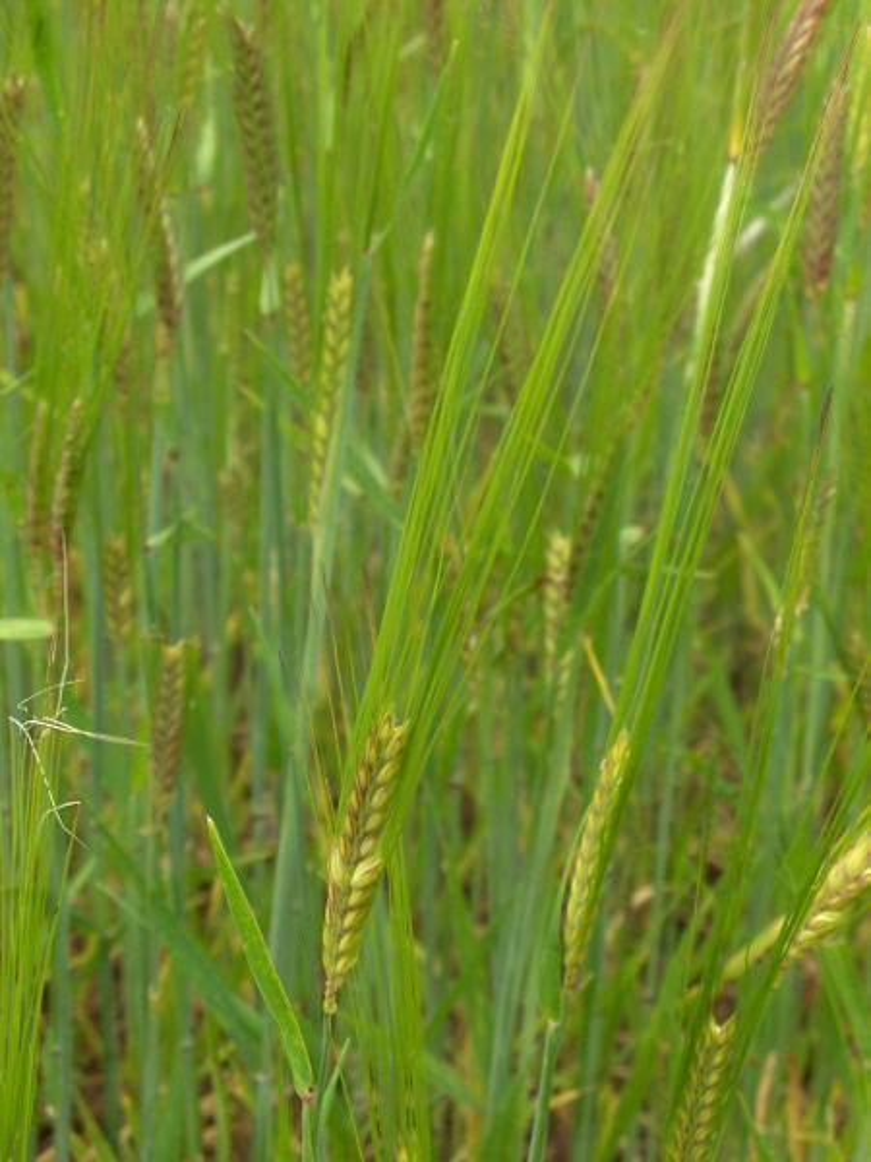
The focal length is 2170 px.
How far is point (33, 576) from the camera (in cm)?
69.1
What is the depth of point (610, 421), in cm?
67.3
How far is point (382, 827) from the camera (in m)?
0.519
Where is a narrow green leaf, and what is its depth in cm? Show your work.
Location: (264, 971)
Endpoints: (208, 820), (312, 1099)
Apparent span = √((312 - 208)² + (1099 - 820)²) = 298 px
Physical span ≈ 7.3 cm
Distance from the camera = focal length × physical span / apparent span = 2170 × 7.3 / 298 = 53.2 cm
